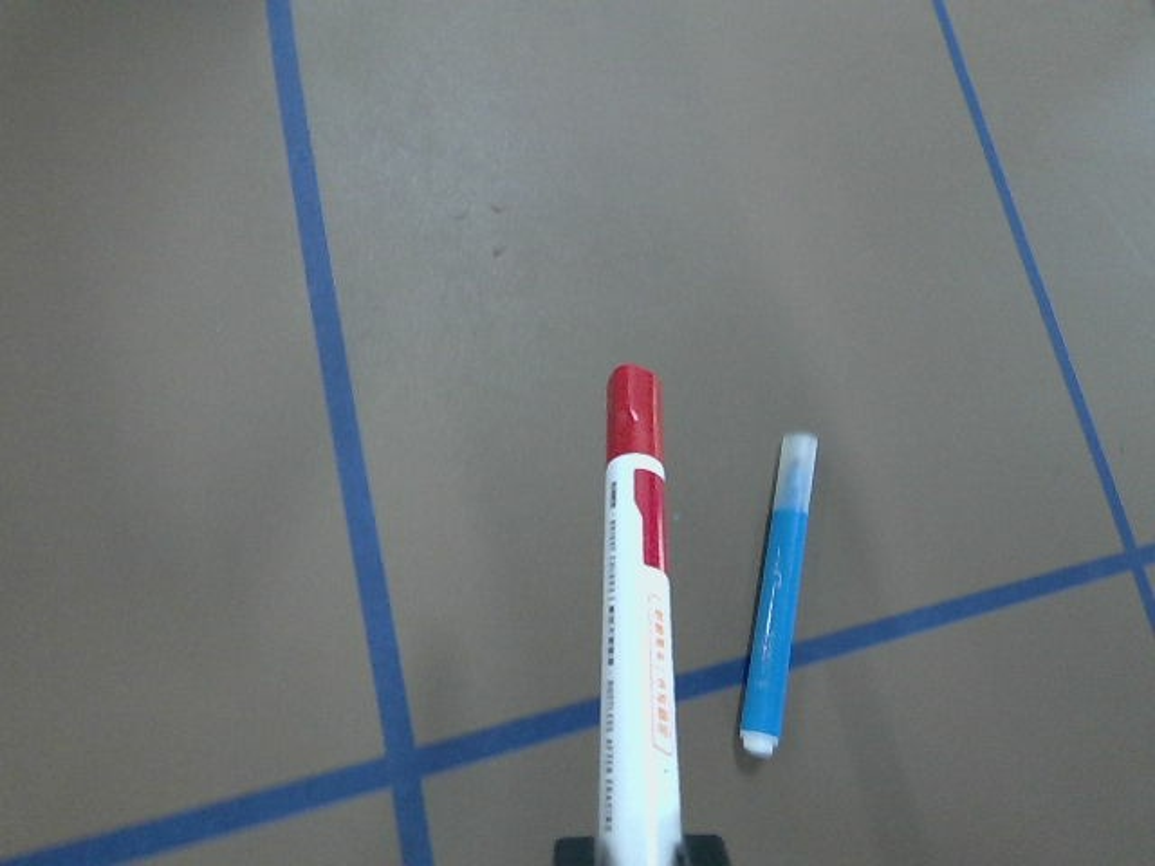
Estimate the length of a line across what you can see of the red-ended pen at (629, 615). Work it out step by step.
Real size ≈ 1.3 cm
Edge pixels: (603, 615), (668, 615)
Size in pixels = 668 - 603 = 65 px
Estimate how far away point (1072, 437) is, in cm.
45.5
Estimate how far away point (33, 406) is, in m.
0.275
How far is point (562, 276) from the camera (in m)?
0.366
